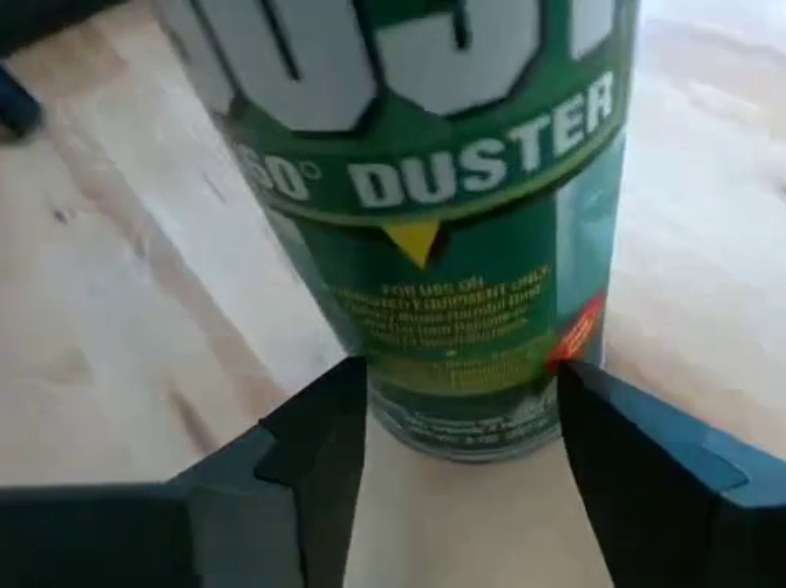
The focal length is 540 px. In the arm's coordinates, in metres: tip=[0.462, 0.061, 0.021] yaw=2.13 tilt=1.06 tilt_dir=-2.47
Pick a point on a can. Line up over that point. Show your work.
Can: at (450, 224)
Spot straight below the gripper: (477, 382)
Gap right in the picture ~ 0.001 m
Gap up in the picture ~ -0.002 m
Picture right, in the arm's axes = (cos(yaw), sin(yaw)) = (cos(2.13), sin(2.13)) = (-0.531, 0.848)
Picture up, in the arm's axes = (-sin(yaw), cos(yaw)) = (-0.848, -0.531)
Move = gap right * picture right + gap up * picture up = 0.001 * (-0.531, 0.848) + (-0.002) * (-0.848, -0.531) = (0.001, 0.002) m
New position = tip + move = (0.462, 0.061) + (0.001, 0.002) = (0.463, 0.063) m
Length of the move = sqrt(0.001**2 + 0.002**2) = 0.002 m
Already lined up (within 0.02 m)? 0.002 < 0.02, so yes
